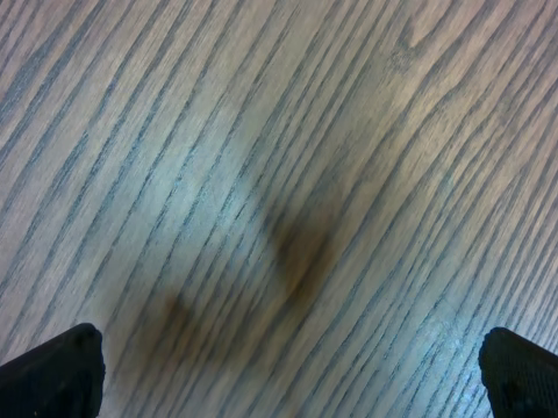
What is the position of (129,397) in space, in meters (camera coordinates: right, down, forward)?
(-0.056, 0.071, 0.145)

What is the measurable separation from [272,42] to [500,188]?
4.30 inches

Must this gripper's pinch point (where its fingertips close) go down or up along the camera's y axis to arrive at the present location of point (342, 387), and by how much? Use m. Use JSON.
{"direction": "down", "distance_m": 0.036}

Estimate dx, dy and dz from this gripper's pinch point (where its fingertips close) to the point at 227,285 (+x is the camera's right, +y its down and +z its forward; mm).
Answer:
(-25, -5, 52)

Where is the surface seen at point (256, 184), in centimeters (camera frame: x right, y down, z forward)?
(-0.8, -1.0, 14.7)

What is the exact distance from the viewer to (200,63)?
5.77 inches

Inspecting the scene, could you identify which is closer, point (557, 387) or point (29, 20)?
point (557, 387)

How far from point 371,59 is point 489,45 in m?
0.051

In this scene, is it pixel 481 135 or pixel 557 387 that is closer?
pixel 557 387

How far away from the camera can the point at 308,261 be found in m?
0.147

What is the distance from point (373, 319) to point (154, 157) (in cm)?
10.6

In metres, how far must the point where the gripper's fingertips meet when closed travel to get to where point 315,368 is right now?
0.060

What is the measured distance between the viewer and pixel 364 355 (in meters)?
0.148

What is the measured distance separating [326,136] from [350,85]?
0.023 metres

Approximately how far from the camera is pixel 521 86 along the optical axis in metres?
0.149

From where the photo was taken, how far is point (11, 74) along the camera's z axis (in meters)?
0.145

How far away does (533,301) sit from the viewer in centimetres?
14.9

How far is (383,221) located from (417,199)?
1.7cm

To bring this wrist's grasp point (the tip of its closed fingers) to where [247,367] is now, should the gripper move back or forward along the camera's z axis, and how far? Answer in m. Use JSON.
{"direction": "forward", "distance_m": 0.052}

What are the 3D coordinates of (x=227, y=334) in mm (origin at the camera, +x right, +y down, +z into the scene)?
(-20, 48, 146)

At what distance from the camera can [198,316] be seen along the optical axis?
0.479ft

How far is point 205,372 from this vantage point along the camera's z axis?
0.479 ft

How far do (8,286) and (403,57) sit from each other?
0.175 meters

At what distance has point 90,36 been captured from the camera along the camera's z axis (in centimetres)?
14.6
